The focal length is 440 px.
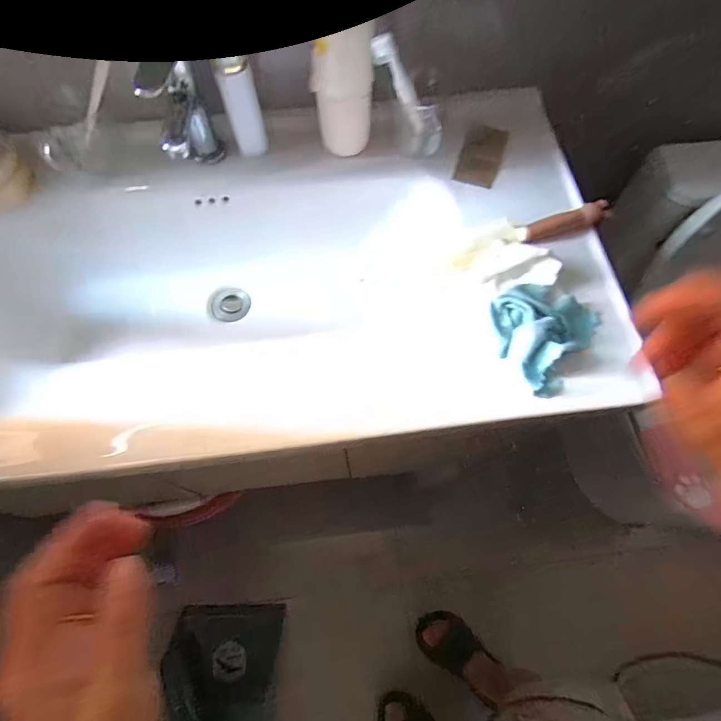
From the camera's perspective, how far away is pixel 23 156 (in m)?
0.573

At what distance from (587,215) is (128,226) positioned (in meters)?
0.611

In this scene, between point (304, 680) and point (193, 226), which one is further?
point (304, 680)

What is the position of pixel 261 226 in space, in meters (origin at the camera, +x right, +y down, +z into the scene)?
(-0.148, -0.199, 0.655)

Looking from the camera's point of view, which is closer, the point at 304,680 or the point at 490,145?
the point at 490,145

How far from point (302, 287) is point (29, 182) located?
0.382 m

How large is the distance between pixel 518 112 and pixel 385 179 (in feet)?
0.696

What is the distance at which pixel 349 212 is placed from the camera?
2.119 feet

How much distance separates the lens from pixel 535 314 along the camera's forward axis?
473 mm

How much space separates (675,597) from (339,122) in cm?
73.4

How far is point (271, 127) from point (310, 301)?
0.814ft

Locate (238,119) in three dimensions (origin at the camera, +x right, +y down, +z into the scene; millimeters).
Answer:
(-163, -322, 589)

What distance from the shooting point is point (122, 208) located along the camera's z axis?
2.003 ft

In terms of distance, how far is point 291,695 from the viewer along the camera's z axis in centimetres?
70.2

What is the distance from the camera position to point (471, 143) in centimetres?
63.6

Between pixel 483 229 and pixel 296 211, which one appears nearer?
pixel 483 229

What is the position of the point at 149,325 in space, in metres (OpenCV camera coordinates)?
(-0.313, -0.052, 0.653)

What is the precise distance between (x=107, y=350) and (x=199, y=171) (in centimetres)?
29.0

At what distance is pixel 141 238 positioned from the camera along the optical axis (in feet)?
2.040

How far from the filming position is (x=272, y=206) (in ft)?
2.125

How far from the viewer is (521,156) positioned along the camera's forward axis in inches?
24.29
